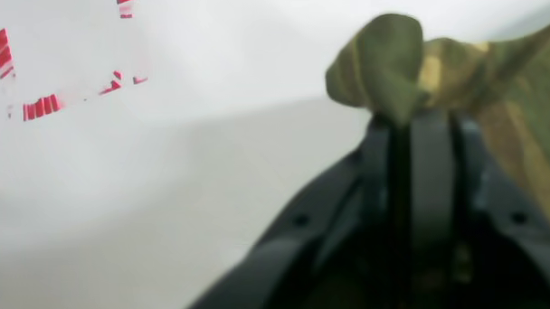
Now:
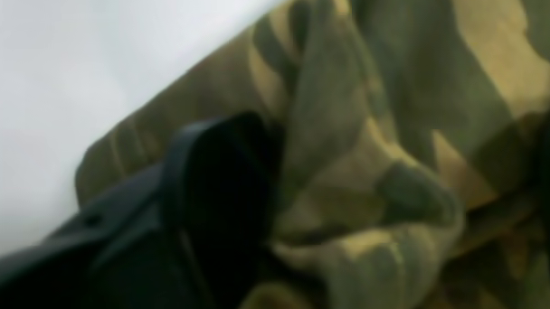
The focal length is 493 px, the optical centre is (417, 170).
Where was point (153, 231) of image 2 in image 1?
on the gripper
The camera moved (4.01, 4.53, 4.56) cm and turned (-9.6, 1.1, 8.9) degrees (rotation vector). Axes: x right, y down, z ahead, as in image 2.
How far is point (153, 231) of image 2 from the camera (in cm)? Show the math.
Match in image 1: it moves with the camera, so can't triangulate
Depth by eye ≈ 7.3 cm
